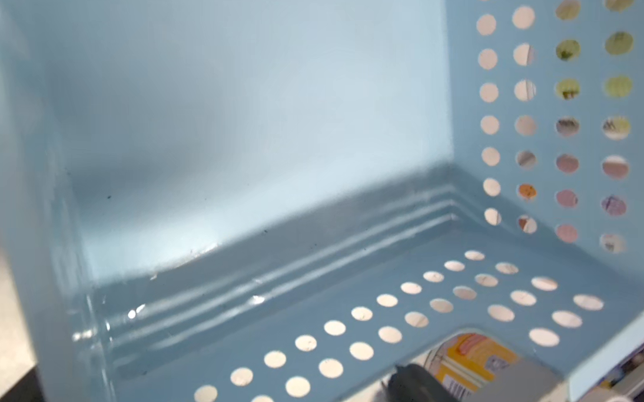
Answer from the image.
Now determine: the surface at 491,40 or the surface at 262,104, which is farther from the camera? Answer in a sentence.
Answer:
The surface at 491,40 is deeper.
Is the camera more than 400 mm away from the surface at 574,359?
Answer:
no
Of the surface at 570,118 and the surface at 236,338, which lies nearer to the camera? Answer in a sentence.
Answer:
I'd say the surface at 236,338.
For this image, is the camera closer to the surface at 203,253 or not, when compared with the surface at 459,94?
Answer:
yes
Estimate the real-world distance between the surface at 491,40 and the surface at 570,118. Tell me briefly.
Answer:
Close to 46 mm.
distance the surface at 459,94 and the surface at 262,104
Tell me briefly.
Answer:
Straight line: 114 mm.
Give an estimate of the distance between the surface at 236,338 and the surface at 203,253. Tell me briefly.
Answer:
About 36 mm, straight-line.
